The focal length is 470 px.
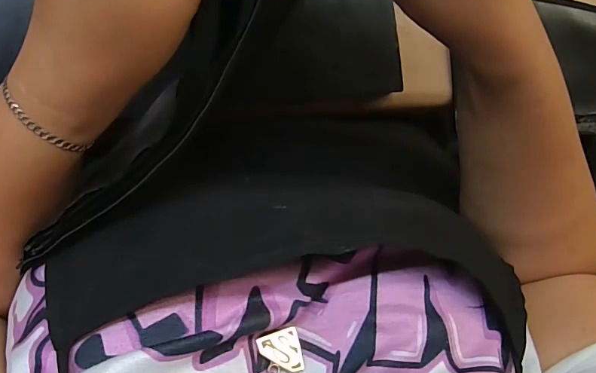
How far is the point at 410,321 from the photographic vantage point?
180 mm

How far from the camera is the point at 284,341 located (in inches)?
7.27

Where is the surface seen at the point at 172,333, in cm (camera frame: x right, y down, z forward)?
(-4.7, 5.6, 16.6)

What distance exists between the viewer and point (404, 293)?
0.19m

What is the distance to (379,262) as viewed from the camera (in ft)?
0.65

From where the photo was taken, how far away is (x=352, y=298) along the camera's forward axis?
189 millimetres

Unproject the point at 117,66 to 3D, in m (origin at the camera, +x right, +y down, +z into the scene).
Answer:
(-0.065, -0.046, 0.160)

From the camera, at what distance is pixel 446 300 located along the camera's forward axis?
0.618 feet

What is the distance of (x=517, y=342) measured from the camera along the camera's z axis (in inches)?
7.67

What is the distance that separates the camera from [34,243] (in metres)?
0.19

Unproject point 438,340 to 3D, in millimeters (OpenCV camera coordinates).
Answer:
(59, 61, 178)

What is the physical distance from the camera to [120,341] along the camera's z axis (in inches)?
6.35
